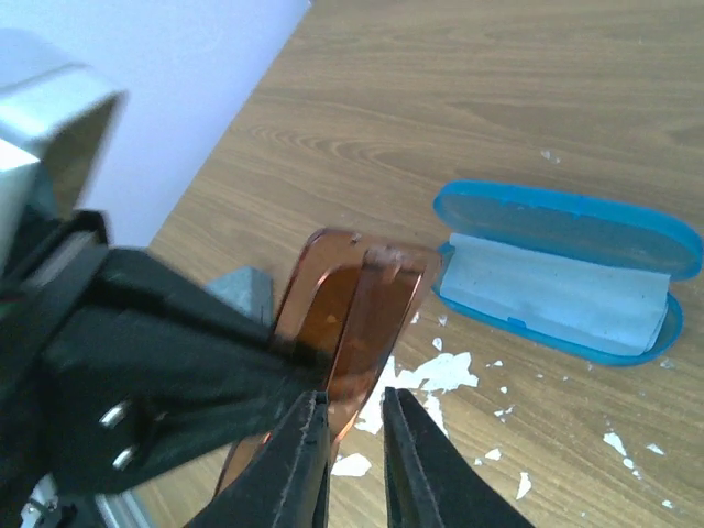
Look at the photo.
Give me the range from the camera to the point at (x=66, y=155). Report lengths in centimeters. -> About 9.2 cm.
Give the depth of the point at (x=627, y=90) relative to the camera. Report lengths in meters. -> About 0.337 m.
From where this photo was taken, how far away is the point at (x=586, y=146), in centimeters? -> About 33.4 cm.
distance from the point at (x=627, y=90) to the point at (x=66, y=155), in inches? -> About 15.3 in.
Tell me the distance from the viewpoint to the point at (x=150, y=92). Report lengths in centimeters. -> About 58.4 cm.
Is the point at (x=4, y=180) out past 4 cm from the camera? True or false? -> True.
